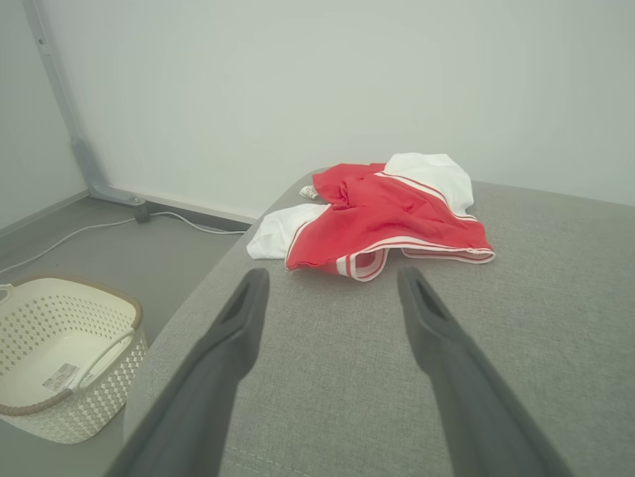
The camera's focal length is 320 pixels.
- From the camera's point of view, is point 290,361 or point 407,411 farther away?
- Looks like point 290,361.
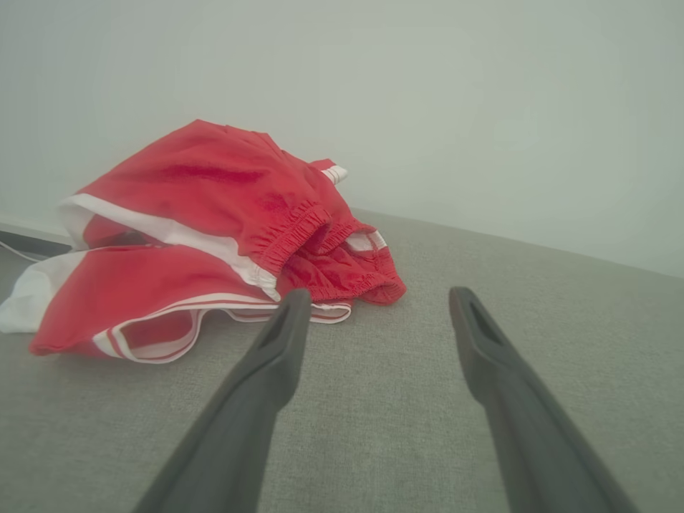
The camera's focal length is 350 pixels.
- From the camera's point of view, is point 680,263 or point 459,296 farther away?
- Looks like point 680,263.
